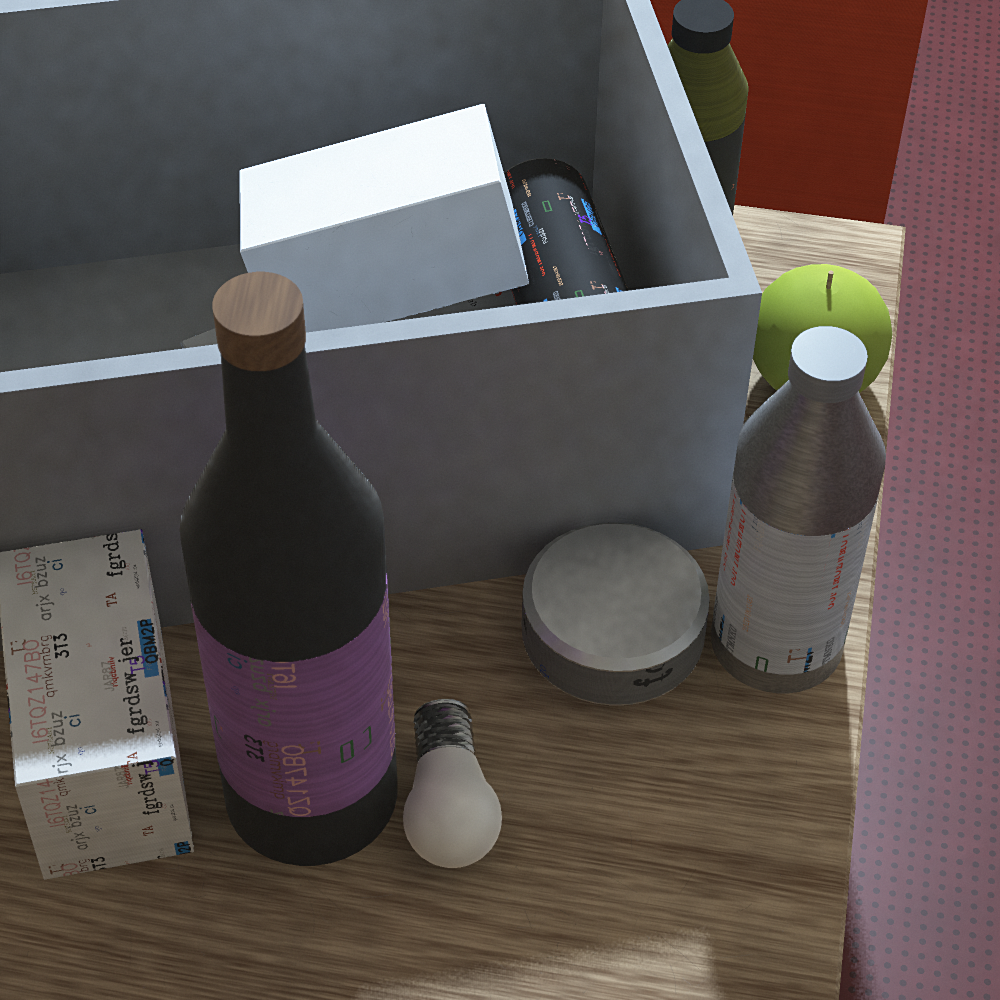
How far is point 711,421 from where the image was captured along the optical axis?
3.132 ft

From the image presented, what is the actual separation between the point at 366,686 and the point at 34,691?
14.7 cm

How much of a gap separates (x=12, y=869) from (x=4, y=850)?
1.0cm

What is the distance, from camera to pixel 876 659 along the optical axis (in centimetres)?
201.1

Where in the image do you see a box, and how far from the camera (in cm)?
(386, 222), 96.0 cm

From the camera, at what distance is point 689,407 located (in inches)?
37.18

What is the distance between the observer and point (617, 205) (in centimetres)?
111.3

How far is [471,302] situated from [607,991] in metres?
0.366

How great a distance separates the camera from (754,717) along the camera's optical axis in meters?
0.963

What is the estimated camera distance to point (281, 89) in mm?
1080

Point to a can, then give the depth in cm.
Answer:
[614, 613], 95.6 cm

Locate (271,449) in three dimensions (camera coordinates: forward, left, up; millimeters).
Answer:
(738, 79, 18)

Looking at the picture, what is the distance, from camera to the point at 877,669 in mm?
2003

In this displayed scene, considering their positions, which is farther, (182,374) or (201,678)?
(201,678)

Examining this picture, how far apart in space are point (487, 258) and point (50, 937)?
35.7 cm

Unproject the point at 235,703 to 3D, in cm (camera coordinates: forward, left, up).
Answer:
(82.9, 10.3, -7.9)

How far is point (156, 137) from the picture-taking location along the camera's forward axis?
3.571 ft

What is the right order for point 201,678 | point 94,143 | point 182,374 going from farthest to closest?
point 94,143 > point 201,678 > point 182,374

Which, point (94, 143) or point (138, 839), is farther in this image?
point (94, 143)
